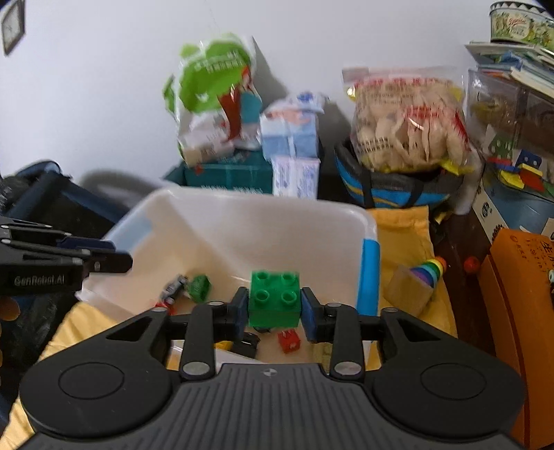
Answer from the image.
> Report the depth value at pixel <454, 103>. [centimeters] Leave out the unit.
33.8
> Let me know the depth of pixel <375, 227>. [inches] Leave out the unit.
9.1
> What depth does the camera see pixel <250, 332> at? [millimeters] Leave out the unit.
297
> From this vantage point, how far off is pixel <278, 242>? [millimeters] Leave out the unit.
313
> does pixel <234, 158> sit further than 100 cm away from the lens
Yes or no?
no
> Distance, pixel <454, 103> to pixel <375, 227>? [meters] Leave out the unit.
0.341
